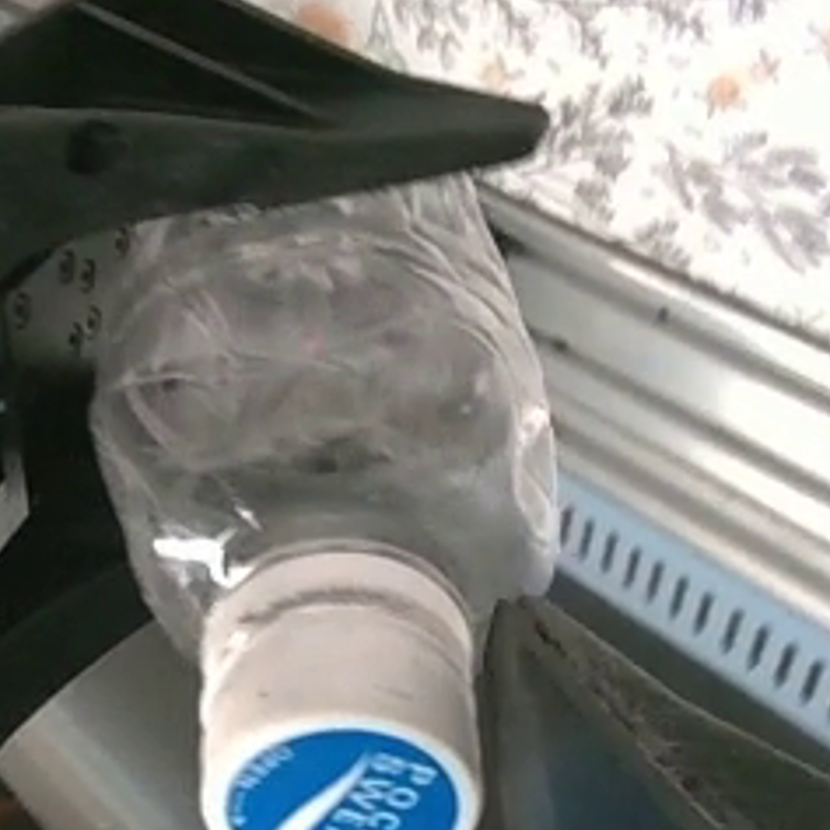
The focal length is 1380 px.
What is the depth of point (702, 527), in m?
0.492
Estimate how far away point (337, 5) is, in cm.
56.5
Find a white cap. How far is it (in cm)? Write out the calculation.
Pixel: (337, 653)
Edge pixels: (204, 723), (474, 723)
Apparent size = 474 − 204 = 270 px
True size ≈ 2.8 cm
Depth = focal length × true size ÷ apparent size = 1380 × 2.8 ÷ 270 = 14.3 cm
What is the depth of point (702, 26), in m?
0.441
